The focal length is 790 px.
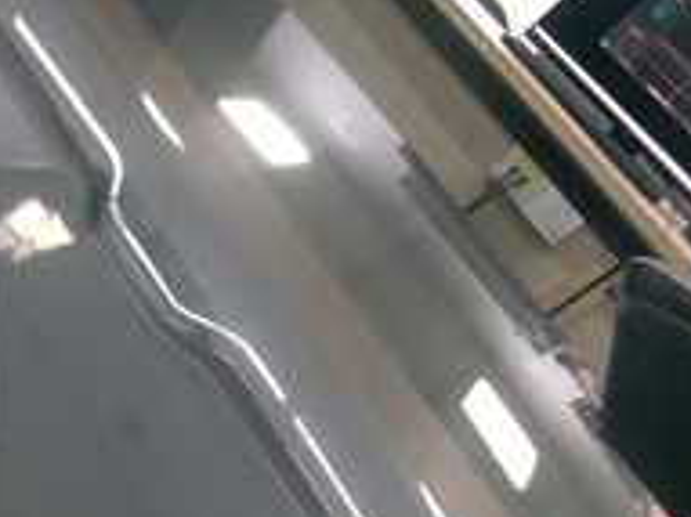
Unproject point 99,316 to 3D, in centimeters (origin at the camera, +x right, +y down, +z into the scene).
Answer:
(-4.6, 1.1, 14.2)

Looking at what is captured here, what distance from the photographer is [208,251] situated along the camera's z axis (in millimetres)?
146

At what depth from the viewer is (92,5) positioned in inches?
7.04

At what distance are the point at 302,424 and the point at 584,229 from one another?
133.1cm

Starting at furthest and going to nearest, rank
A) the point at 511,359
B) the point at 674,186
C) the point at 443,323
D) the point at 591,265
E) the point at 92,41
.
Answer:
the point at 674,186 → the point at 591,265 → the point at 511,359 → the point at 443,323 → the point at 92,41

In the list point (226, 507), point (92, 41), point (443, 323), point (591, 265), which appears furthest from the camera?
point (591, 265)

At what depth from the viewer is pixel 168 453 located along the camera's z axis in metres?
0.138

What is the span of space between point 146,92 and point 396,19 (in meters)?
1.365

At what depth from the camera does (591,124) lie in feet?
5.316

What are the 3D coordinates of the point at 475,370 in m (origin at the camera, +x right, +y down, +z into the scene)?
(0.032, 0.028, 0.207)

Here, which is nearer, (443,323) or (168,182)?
(168,182)

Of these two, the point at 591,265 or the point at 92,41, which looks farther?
the point at 591,265

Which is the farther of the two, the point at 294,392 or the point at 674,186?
the point at 674,186

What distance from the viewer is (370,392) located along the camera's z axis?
158 millimetres

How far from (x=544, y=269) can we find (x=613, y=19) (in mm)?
598

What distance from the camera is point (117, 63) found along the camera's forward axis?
169mm

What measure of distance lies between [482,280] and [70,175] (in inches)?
6.19

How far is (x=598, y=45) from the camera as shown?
1.701 m

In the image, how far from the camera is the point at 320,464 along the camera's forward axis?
0.130 metres

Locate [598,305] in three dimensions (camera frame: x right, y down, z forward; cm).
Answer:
(42.2, 8.0, 141.5)

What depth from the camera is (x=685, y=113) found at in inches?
64.67

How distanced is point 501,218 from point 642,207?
0.221m
